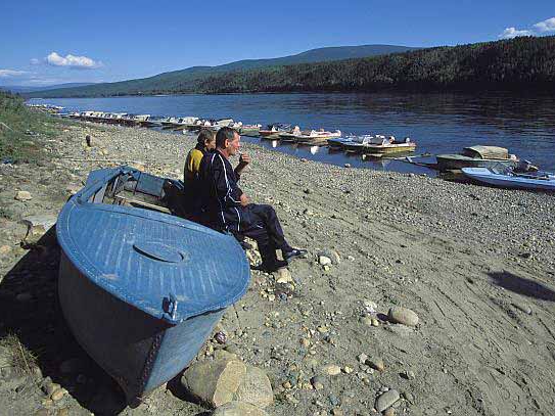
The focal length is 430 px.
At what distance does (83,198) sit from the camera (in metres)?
4.92

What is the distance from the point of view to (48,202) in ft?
25.6

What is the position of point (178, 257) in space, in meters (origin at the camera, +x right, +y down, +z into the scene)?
(-0.97, 0.48, 4.21)

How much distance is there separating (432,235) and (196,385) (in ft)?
25.2

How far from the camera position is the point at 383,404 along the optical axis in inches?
164

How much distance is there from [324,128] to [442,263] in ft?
107

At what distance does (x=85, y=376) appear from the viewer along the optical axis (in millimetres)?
4011

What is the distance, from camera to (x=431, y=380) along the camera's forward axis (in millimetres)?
4631

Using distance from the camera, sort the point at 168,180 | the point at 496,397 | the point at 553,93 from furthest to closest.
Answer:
the point at 553,93
the point at 168,180
the point at 496,397

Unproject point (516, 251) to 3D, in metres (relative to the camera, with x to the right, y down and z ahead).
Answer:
(5.30, 0.97, 9.36)

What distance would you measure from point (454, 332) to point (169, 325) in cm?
413

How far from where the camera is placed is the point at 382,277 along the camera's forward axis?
7.12 meters

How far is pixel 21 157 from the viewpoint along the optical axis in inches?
412

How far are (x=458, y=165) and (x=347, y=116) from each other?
30328 mm

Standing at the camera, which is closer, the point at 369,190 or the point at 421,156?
the point at 369,190

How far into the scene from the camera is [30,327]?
449cm

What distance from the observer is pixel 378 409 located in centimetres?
410

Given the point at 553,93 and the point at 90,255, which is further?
the point at 553,93

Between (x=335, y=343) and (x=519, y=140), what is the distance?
2986 cm

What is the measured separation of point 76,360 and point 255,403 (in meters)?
1.76

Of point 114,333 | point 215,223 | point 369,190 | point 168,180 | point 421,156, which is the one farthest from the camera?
point 421,156

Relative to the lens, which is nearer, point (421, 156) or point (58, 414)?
point (58, 414)

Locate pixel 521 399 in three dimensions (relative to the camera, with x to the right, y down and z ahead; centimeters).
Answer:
(263, 206, 455)
